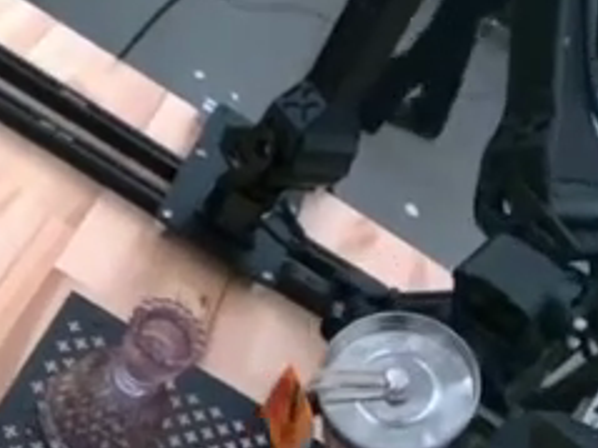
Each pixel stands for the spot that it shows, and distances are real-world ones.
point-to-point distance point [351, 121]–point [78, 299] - 29.6 centimeters
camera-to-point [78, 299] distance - 46.5 centimeters
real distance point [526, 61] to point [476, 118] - 283.8 centimeters
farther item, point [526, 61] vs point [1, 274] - point [1, 274]
